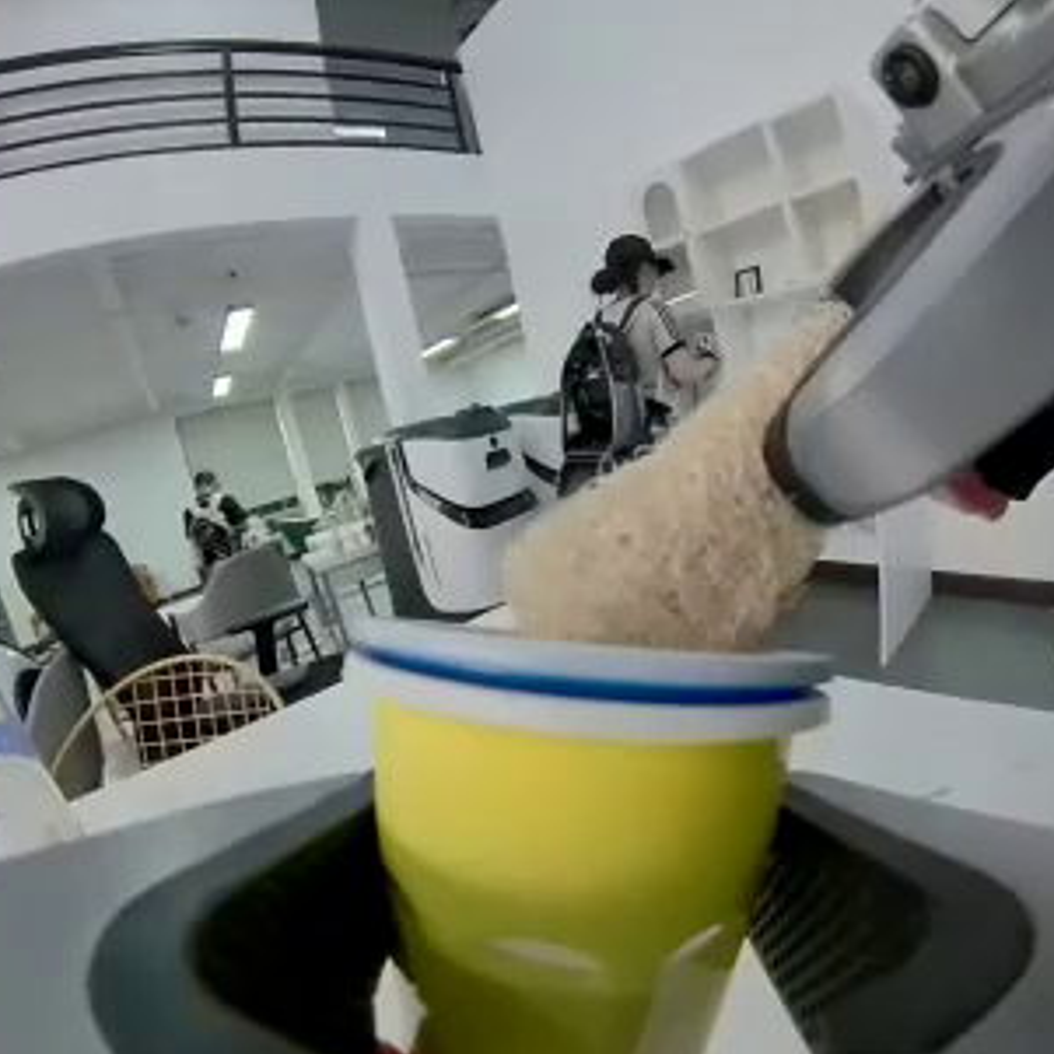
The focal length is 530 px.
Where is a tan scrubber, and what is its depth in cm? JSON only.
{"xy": [681, 551], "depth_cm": 8.2}
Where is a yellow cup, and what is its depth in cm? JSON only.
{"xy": [572, 849], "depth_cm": 6.3}
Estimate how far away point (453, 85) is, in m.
3.13
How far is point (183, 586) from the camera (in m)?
5.16
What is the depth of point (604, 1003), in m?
0.07
